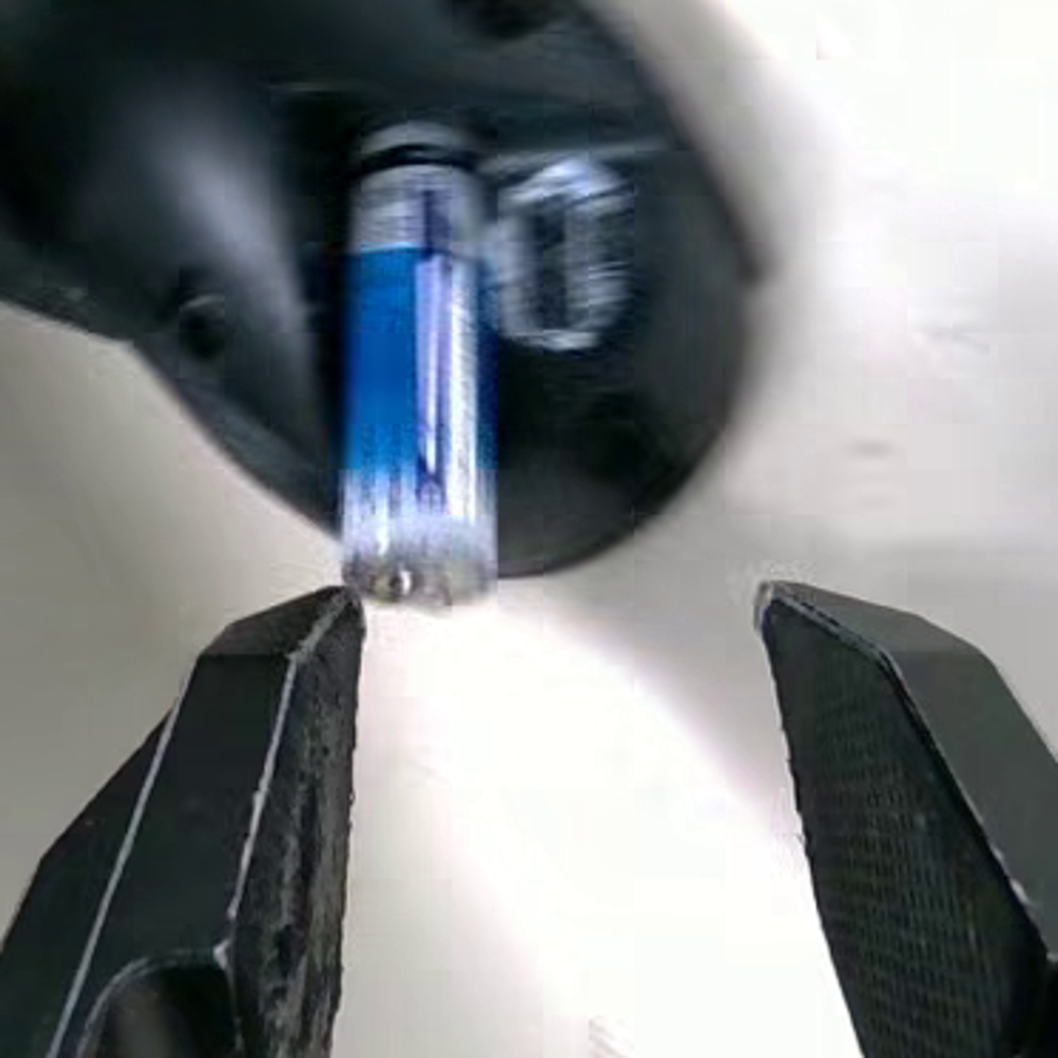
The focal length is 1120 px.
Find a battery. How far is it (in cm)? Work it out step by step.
Location: (416, 504)
Edges: (419, 123), (419, 604)
Apparent size = 604 − 123 = 481 px
Physical size ≈ 4.6 cm
Depth = focal length × physical size / apparent size = 1120 × 4.6 / 481 = 10.7 cm
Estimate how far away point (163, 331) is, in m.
0.113
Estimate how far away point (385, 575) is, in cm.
10.6
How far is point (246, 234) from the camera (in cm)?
10.9
